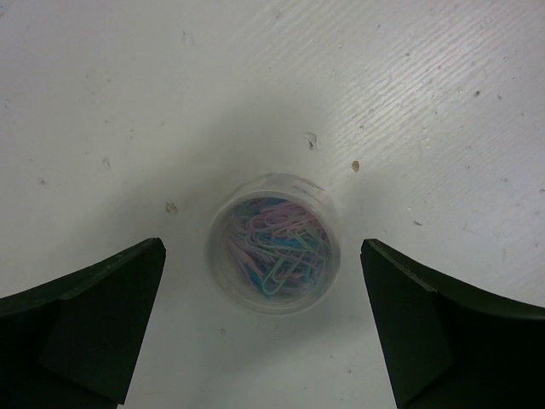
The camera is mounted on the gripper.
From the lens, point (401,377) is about ten centimetres away.
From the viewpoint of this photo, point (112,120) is nineteen centimetres away.
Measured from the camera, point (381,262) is twelve centimetres away.
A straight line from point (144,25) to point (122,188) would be nine centimetres long.
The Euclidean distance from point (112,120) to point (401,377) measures nineteen centimetres.
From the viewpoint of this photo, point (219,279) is twenty centimetres away.
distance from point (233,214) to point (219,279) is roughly four centimetres
